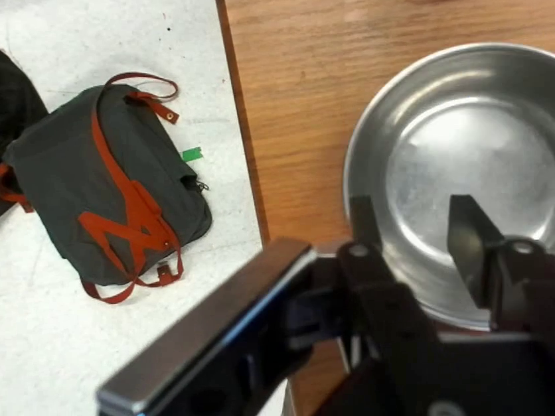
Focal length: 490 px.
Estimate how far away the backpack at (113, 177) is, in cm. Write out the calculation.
Real span ~ 41.3 cm
Edges: (65, 104), (180, 277)
Apparent span = sqrt((180 - 65)**2 + (277 - 104)**2) = 208 px
Depth = focal length * real span / apparent span = 490 * 41.3 / 208 = 97.3 cm
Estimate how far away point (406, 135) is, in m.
0.242
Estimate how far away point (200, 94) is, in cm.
101.0
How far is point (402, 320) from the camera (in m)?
0.097
